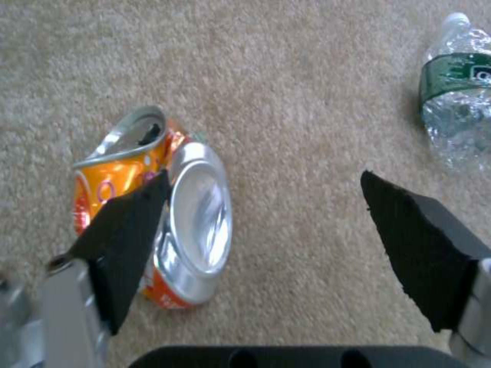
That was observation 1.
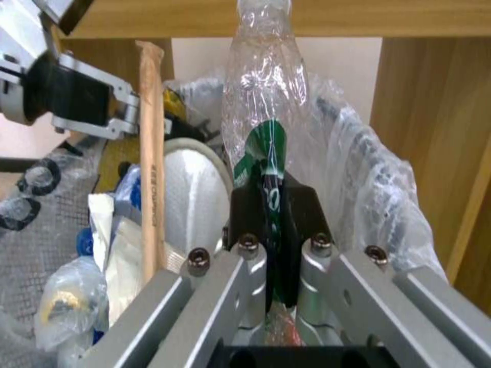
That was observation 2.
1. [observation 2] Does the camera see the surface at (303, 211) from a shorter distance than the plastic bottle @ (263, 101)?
yes
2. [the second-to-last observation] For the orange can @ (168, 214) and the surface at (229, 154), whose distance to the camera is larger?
the surface at (229, 154)
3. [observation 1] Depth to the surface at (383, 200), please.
4.2 in
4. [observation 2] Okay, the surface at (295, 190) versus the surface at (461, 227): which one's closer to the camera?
the surface at (295, 190)
